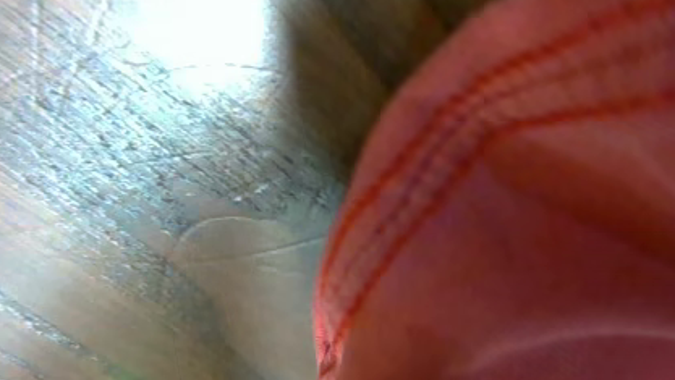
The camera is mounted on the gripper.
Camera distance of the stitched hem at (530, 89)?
6.7 cm
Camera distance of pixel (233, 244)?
8.4 cm
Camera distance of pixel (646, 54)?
6.3 cm
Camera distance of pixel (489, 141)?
7.2 cm
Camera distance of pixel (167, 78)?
6.9 cm
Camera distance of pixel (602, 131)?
6.9 cm
